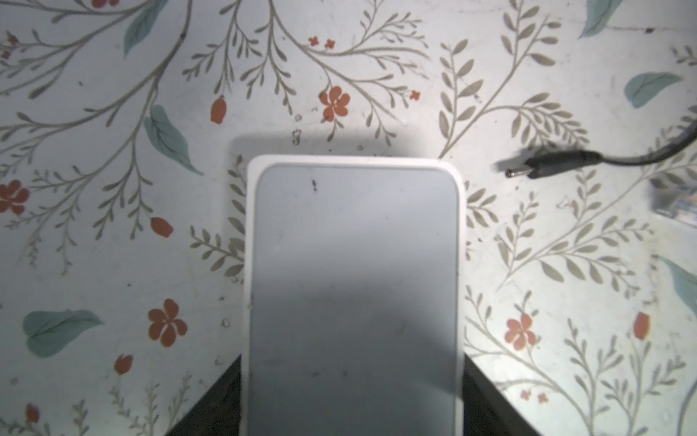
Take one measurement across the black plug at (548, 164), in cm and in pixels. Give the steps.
Real size ≈ 3.5 cm
Opposite edges: (505, 174), (598, 153)
Apparent size = √((598 - 505)² + (174 - 153)²) = 95 px
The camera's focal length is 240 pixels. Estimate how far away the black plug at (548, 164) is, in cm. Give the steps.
Depth = focal length · real size / apparent size = 240 · 3.5 / 95 = 8.8 cm
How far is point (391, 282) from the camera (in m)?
0.077
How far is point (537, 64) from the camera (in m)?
0.099
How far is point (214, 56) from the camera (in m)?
0.101
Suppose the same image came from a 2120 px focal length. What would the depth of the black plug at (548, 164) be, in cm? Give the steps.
Depth = focal length · real size / apparent size = 2120 · 3.5 / 95 = 78.1 cm
